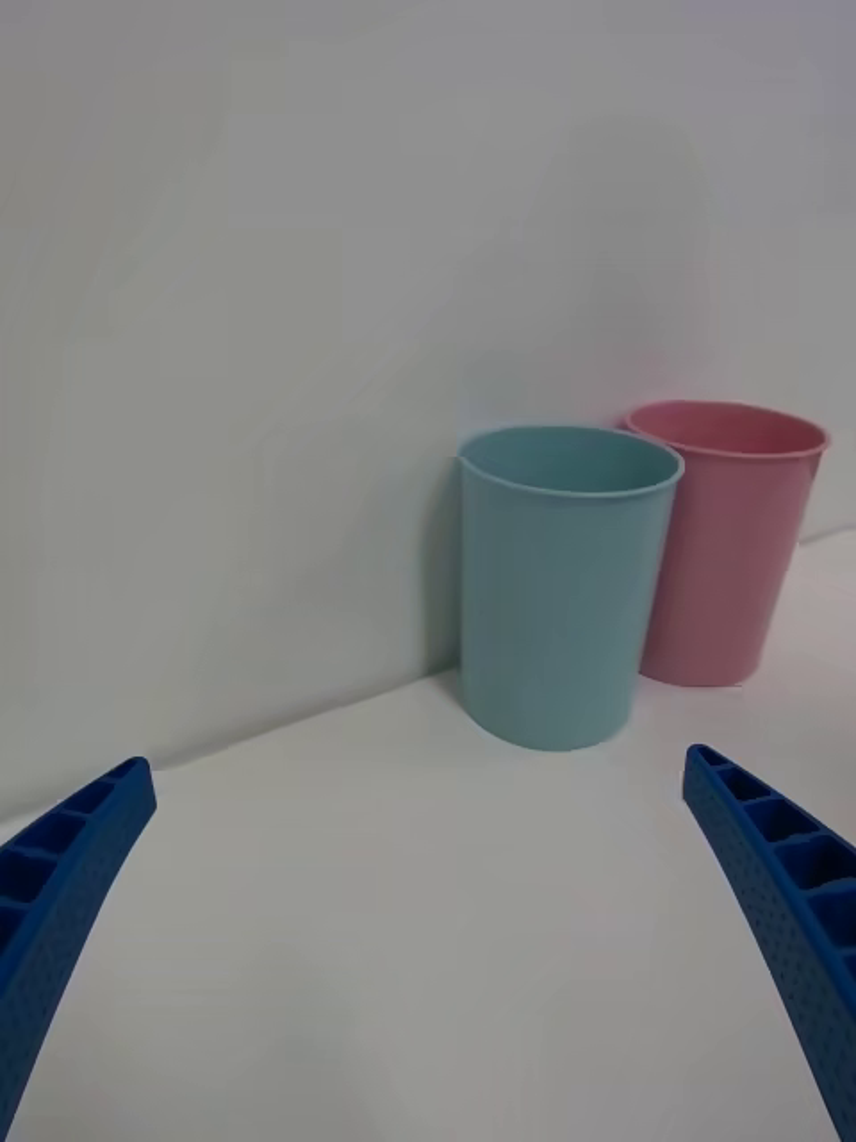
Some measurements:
(1) Fingers open to 30 centimeters. Is the light blue bin at column 560, row 557 too wide for them? Return a boolean.
Solution: False
(2) To bring the light blue bin at column 560, row 557 to the pink bin at column 739, row 509, is the motion to the right or to the left in the image?
Solution: right
